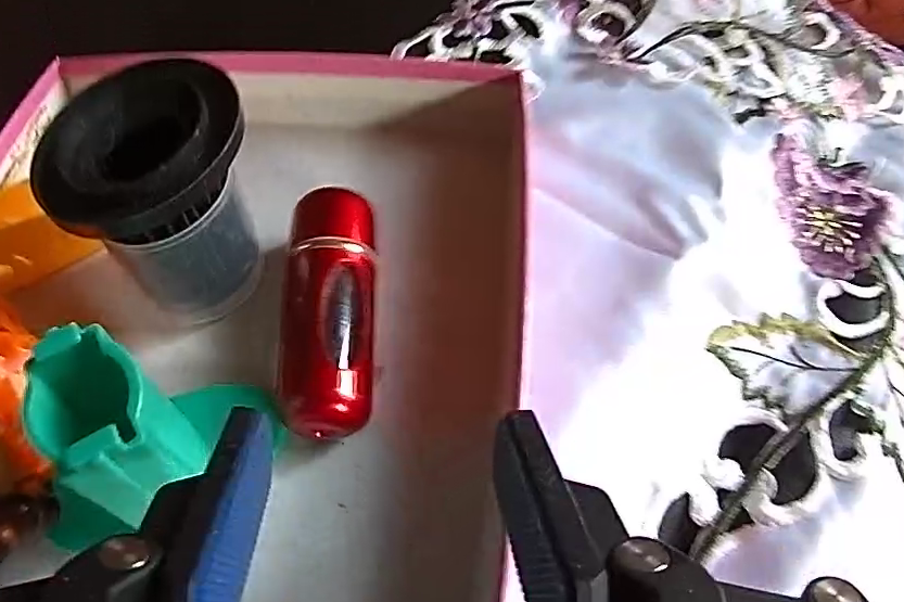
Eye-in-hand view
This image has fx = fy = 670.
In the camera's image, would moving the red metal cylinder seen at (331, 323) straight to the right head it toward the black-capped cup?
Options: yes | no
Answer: no
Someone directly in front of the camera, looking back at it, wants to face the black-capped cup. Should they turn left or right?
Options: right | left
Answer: right
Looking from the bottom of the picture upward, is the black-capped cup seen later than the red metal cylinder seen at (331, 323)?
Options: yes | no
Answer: yes
